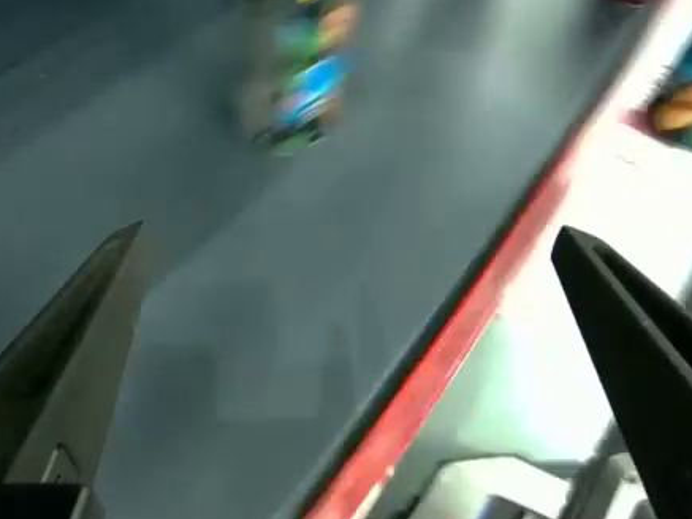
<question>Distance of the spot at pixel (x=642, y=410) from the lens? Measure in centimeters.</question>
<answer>9.7 cm</answer>
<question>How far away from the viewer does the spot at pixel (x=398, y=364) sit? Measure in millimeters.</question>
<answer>284 mm</answer>
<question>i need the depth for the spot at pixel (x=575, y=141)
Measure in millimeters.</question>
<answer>387 mm</answer>
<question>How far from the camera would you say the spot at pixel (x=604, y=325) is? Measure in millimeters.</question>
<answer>108 mm</answer>
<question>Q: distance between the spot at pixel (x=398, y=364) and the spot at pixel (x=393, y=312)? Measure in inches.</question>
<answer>1.2 in</answer>
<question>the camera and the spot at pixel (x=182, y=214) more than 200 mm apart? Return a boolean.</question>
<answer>true</answer>
